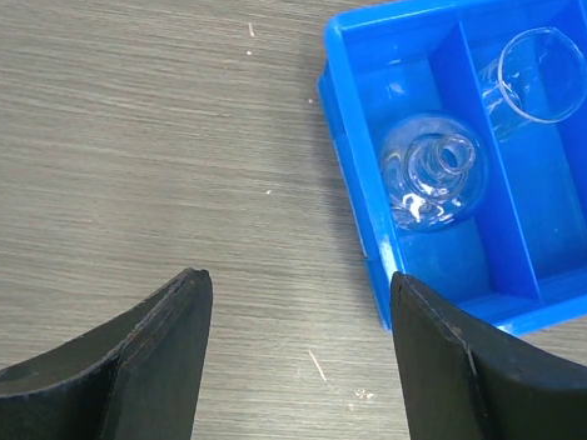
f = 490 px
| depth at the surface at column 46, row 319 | 0.33 metres |
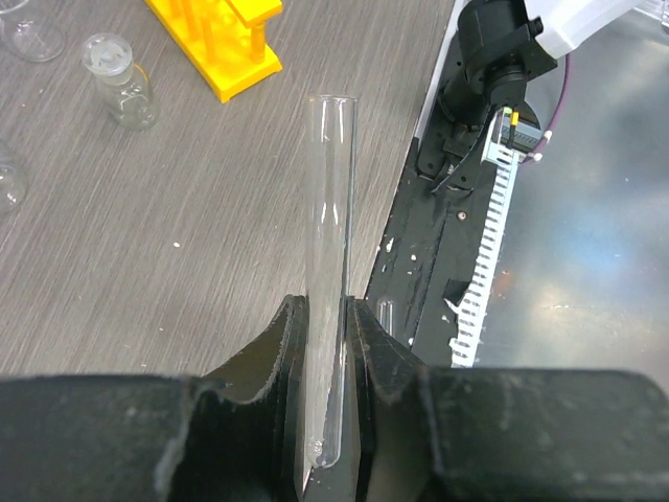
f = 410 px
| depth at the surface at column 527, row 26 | 0.32 metres |
